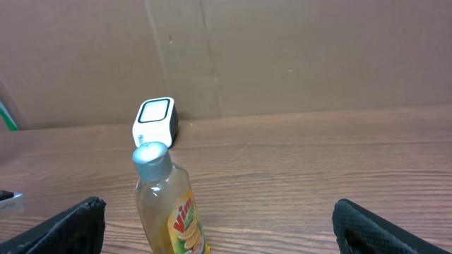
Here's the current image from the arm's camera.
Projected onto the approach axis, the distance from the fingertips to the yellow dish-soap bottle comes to 94 millimetres.
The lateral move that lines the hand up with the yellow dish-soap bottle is 56 millimetres left.
